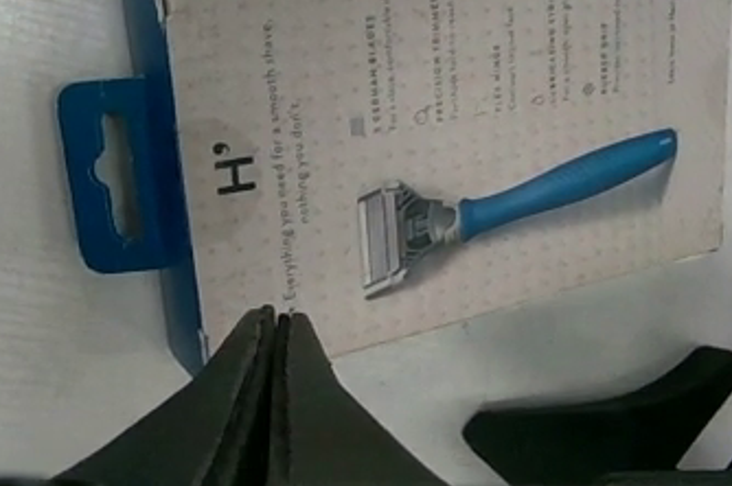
1. How long is a straight line from the fingertips to the blue razor? I need it in centimeters. Answer in JSON.
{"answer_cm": 9.2}
